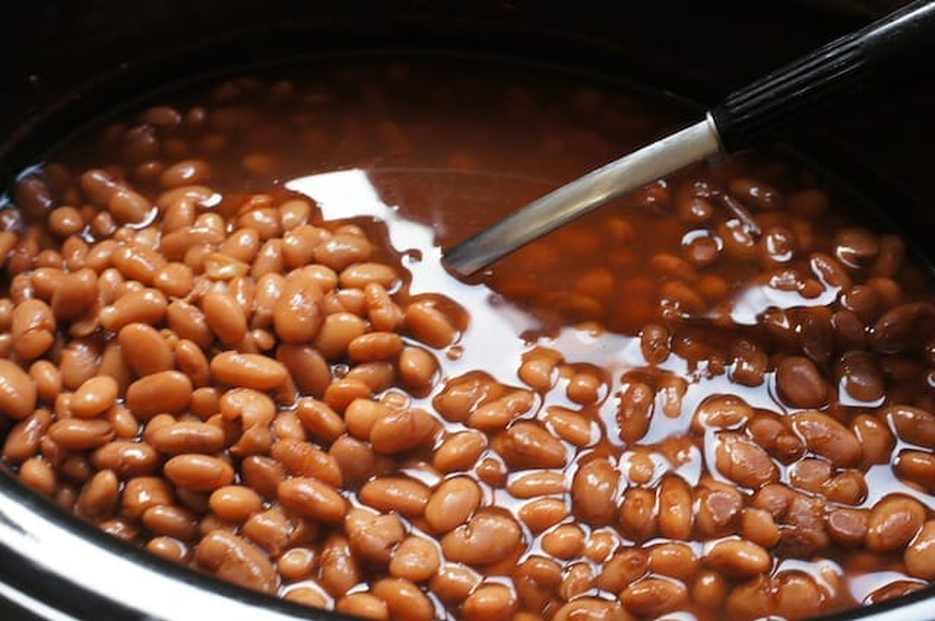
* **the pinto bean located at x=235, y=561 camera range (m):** 0.331
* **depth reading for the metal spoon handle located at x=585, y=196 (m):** 0.369
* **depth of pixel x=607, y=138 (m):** 0.417
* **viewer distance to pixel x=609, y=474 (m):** 0.346
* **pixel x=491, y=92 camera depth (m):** 0.426
